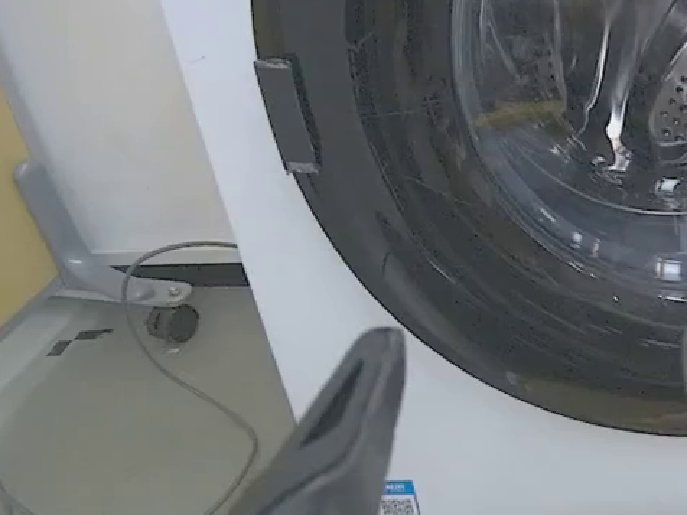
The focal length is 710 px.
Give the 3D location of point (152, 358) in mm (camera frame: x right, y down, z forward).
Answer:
(-257, 144, 1089)

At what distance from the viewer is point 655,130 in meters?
0.430

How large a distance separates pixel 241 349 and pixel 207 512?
29.1 cm

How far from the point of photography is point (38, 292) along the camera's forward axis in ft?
3.763

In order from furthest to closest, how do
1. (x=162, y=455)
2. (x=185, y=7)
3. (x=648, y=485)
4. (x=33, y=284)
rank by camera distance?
(x=33, y=284) → (x=162, y=455) → (x=648, y=485) → (x=185, y=7)

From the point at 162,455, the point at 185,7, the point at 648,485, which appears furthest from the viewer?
the point at 162,455

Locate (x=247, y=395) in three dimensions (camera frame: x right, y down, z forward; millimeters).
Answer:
(-119, 180, 968)

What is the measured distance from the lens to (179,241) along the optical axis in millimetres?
1199

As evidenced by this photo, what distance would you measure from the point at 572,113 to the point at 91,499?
71.5 centimetres

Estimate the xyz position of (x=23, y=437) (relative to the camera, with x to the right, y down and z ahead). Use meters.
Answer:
(-0.393, 0.232, 1.018)

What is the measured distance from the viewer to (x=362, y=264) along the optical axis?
0.442 meters

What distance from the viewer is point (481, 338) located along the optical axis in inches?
17.54

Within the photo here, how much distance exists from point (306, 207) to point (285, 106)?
0.087m

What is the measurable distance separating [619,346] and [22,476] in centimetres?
78.0

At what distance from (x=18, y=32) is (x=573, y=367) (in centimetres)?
91.6

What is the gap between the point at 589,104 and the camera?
430 mm

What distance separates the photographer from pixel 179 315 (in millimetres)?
1120

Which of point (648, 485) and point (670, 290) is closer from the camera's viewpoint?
point (670, 290)

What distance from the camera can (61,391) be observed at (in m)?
1.089

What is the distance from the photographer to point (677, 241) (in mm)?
439

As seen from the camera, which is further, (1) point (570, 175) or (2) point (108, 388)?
(2) point (108, 388)

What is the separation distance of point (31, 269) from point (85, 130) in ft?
0.681

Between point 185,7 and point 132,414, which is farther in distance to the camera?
point 132,414
